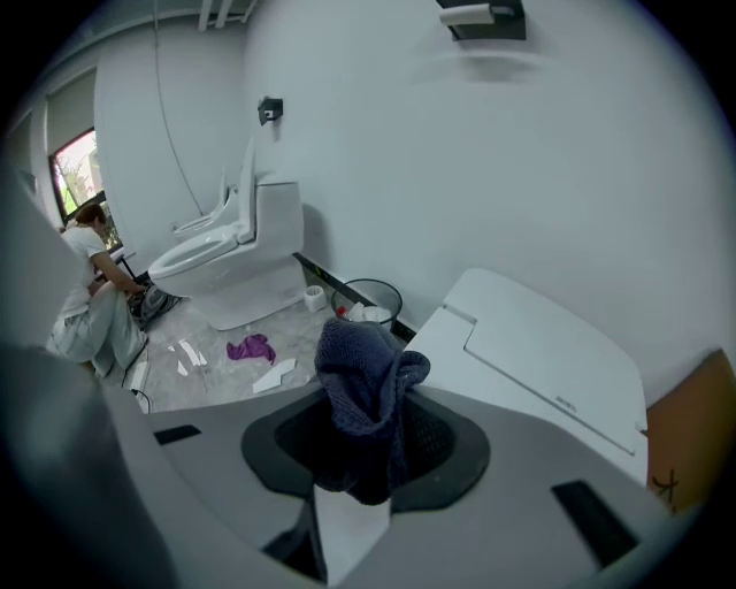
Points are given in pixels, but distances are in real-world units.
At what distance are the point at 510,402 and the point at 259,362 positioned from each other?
2.602ft

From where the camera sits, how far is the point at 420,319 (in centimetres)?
64.0

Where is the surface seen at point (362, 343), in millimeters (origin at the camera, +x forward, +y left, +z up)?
(93, 3, -26)

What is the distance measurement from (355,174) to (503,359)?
2.171 feet

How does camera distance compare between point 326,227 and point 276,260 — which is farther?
point 326,227

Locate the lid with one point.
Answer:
(539,344)

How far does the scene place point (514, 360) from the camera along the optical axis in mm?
144

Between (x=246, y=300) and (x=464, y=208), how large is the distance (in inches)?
36.42

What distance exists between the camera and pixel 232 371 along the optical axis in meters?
0.579

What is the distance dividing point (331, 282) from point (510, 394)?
0.955 metres

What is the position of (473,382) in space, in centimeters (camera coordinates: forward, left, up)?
(13.3, -9.4, -7.8)

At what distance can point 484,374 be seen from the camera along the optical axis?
0.137m

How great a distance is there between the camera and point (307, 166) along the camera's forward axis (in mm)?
706

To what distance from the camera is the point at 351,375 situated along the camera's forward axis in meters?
0.085

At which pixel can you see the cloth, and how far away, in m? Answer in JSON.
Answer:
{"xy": [365, 384], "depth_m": 0.083}

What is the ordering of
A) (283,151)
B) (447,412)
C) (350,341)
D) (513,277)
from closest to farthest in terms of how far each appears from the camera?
(447,412) → (350,341) → (513,277) → (283,151)

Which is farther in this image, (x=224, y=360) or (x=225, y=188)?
(x=225, y=188)

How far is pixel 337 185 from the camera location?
63.3 centimetres

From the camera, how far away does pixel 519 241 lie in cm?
30.2
